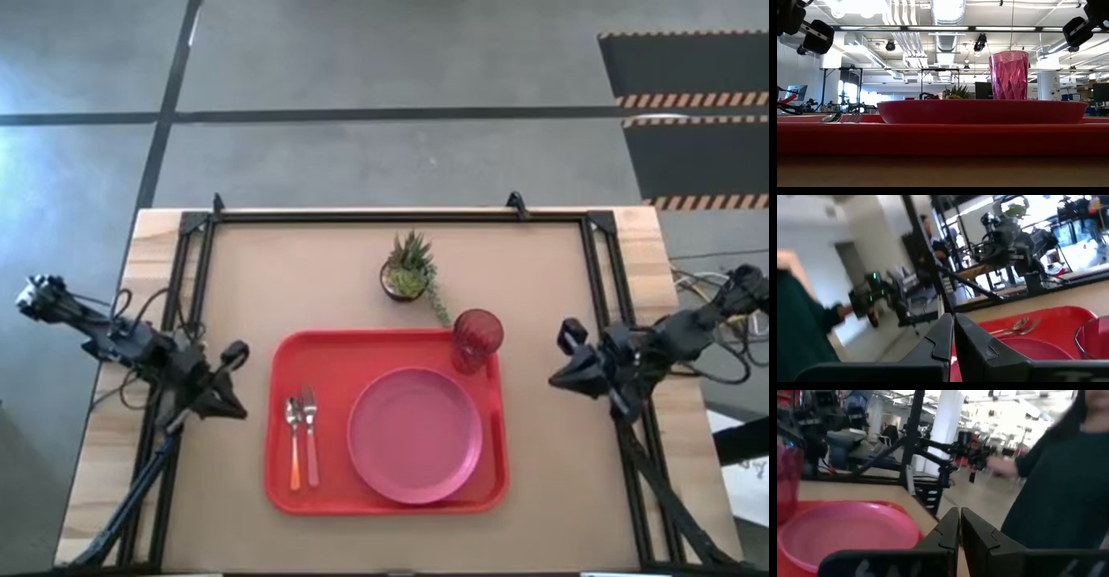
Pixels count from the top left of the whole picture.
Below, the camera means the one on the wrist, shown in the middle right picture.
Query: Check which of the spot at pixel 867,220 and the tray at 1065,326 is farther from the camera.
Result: the spot at pixel 867,220
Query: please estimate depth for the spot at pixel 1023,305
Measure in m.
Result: 0.711 meters
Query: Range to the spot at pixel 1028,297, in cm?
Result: 76.1 centimeters
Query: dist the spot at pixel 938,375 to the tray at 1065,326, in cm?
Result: 55.3 centimeters
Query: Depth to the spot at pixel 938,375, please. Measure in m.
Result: 0.034 meters
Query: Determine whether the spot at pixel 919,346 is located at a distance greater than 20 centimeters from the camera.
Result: no
